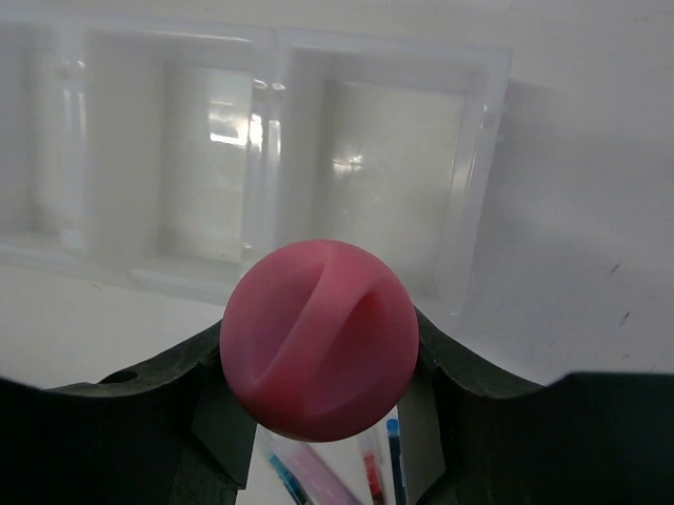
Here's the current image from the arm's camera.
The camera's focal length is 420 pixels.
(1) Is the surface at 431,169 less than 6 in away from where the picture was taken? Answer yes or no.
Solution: no
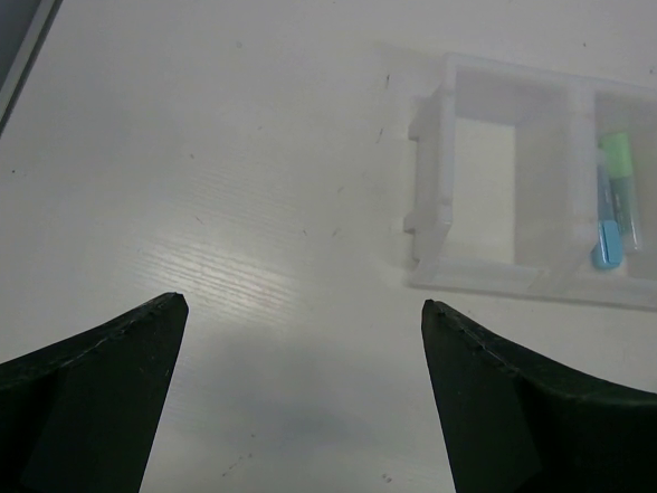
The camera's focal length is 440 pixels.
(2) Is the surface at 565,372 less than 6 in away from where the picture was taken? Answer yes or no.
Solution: yes
